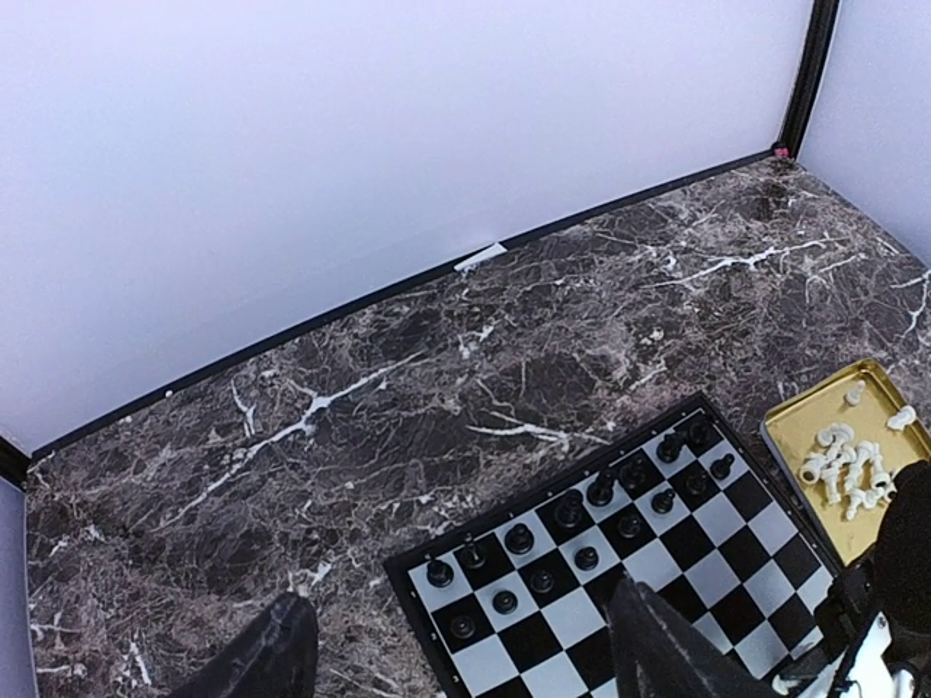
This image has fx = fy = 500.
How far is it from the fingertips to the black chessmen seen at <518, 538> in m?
0.233 metres
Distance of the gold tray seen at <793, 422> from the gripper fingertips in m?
0.392 metres
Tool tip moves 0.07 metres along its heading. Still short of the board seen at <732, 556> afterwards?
Yes
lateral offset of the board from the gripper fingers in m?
0.190 metres to the right
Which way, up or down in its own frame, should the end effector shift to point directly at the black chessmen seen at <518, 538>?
Down
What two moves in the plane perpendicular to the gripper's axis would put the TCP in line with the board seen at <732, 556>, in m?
0.190 metres to the right; 0.160 metres down
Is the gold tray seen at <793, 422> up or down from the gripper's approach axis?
Down
